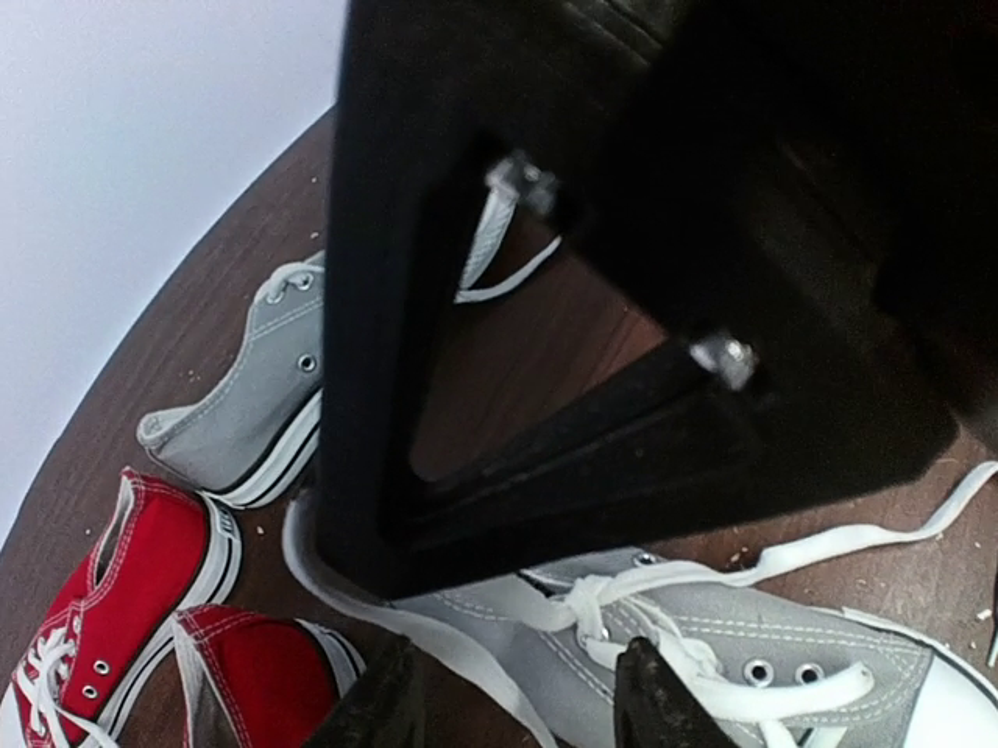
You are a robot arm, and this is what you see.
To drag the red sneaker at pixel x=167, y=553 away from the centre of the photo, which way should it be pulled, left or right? left
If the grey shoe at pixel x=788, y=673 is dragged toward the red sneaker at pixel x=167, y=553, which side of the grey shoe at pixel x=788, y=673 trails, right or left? right
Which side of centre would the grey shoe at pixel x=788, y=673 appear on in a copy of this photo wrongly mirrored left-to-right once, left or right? left
